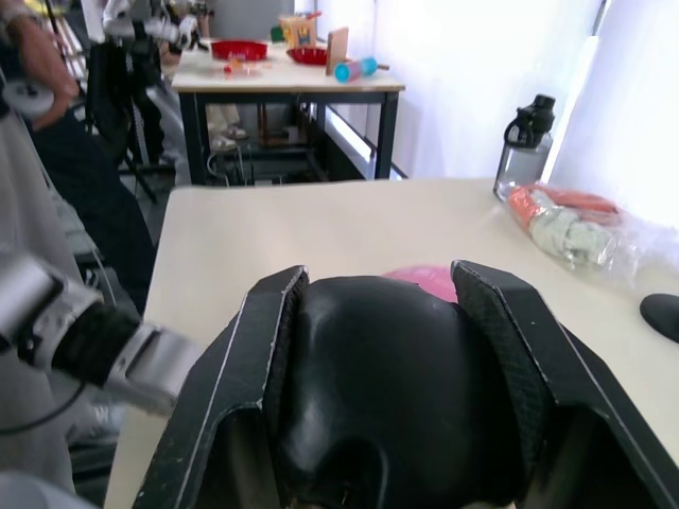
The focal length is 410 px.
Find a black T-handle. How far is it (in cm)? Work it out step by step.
Pixel: (398, 403)
Edge pixels: (285, 392), (507, 392)
Size in the image = 507 − 285 = 222 px
Real size ≈ 3.7 cm
Depth = focal length × real size / size in the image = 410 × 3.7 / 222 = 6.8 cm
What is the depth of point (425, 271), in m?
0.335
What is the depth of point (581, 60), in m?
0.866
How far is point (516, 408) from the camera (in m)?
0.065
